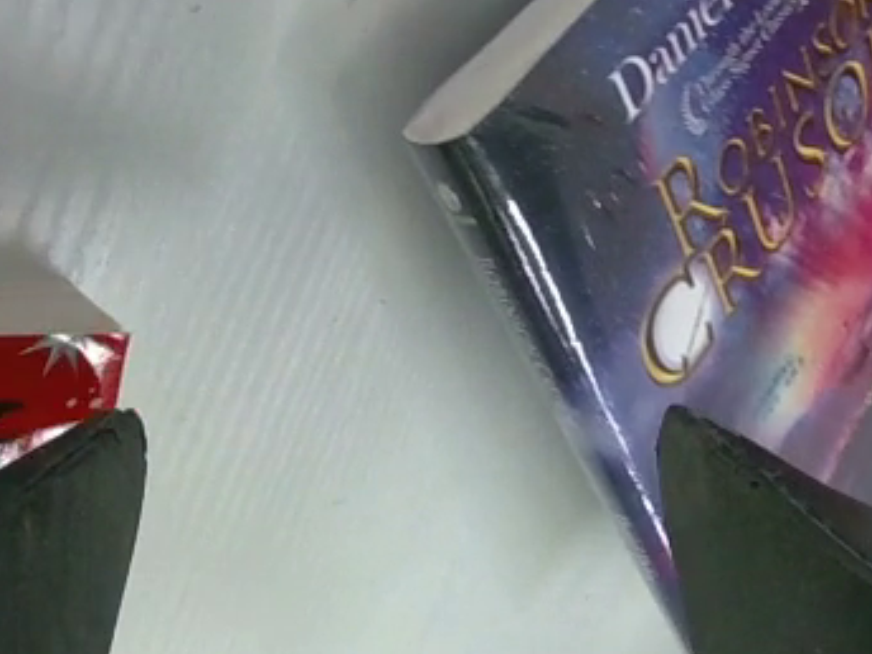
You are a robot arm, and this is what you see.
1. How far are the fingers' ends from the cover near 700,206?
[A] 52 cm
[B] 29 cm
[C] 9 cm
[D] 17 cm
C
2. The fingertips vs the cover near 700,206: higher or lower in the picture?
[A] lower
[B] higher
A
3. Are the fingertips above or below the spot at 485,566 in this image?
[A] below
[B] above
B
